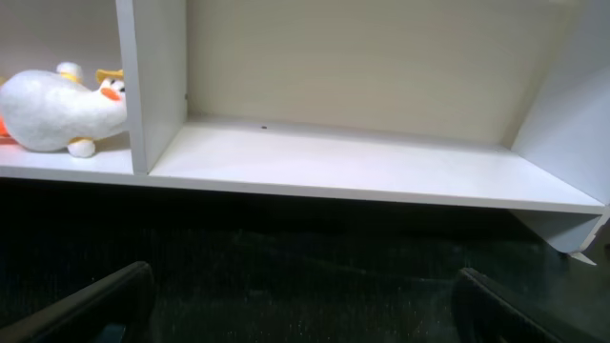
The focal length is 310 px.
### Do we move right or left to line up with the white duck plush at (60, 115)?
Left

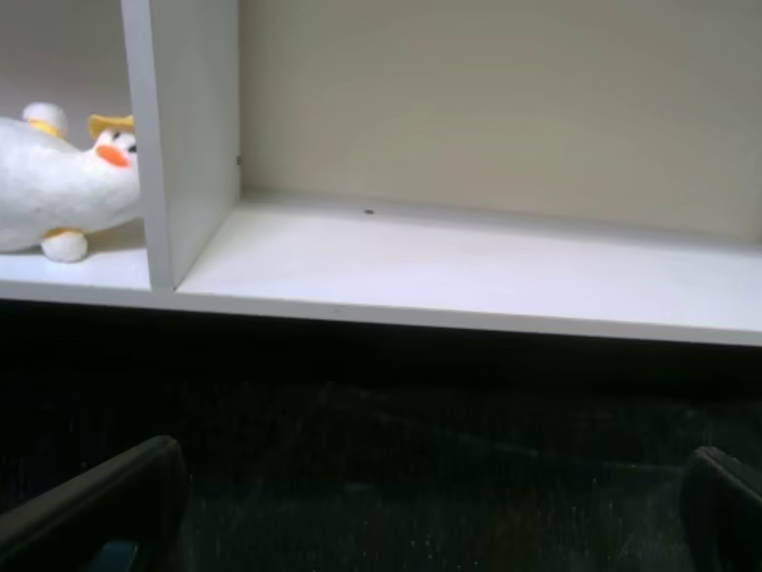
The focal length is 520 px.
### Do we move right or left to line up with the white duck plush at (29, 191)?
Left

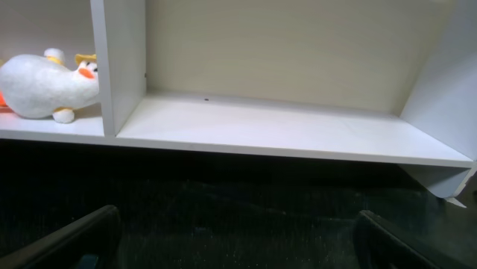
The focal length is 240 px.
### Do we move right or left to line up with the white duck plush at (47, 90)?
Left

